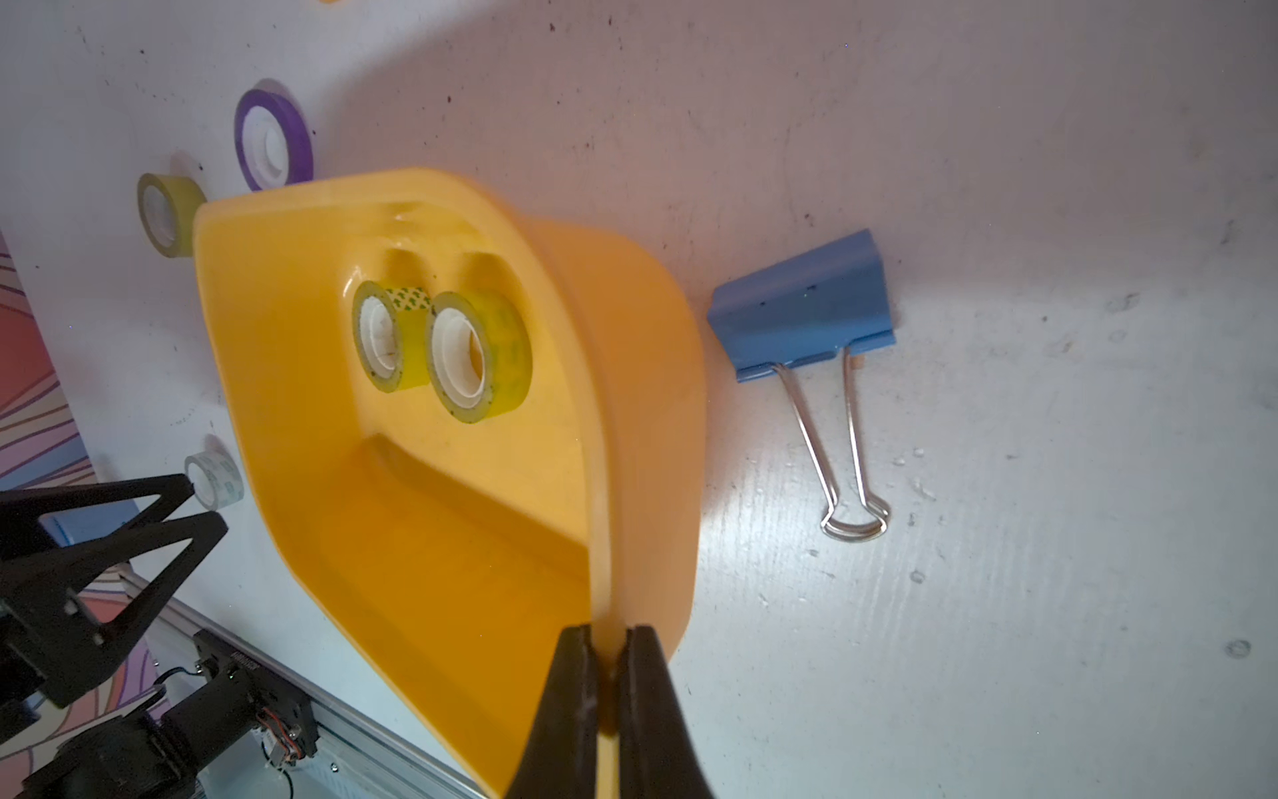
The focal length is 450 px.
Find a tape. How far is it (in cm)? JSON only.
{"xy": [481, 353], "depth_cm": 17.3}
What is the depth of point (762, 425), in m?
0.171
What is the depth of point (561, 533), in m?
0.195
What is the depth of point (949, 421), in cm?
14.5
